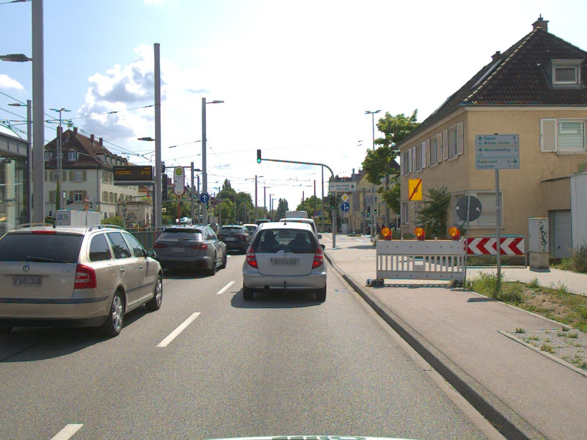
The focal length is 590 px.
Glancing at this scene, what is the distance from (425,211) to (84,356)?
22669mm

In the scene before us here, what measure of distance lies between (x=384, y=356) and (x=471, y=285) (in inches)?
261

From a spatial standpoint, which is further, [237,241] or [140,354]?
[237,241]

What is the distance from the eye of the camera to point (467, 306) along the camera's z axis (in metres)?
10.3

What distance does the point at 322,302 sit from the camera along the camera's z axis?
1205 cm

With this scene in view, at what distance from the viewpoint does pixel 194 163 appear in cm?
3296

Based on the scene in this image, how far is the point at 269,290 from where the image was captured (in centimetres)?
1211

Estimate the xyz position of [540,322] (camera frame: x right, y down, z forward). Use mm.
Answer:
(3547, 1402, 8562)

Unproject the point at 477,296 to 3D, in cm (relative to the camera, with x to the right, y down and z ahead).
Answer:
(361, 143, 1167)

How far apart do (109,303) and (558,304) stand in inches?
303

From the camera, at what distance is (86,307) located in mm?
7040

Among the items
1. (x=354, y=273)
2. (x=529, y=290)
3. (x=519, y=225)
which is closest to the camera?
(x=529, y=290)

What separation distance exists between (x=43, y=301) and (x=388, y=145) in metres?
39.4

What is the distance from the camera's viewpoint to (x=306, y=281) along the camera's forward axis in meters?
11.7

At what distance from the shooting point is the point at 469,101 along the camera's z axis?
80.2 feet

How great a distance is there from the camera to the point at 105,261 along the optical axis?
25.1 feet

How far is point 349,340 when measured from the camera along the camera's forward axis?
26.5 feet

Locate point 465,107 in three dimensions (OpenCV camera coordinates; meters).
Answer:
(7.10, -4.42, 24.52)

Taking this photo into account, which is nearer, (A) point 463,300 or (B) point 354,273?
(A) point 463,300

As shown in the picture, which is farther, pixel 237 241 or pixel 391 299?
pixel 237 241

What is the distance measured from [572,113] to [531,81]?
6.90 ft

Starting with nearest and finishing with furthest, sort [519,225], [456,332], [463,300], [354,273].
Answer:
[456,332] → [463,300] → [354,273] → [519,225]

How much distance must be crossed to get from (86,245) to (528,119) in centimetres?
2161
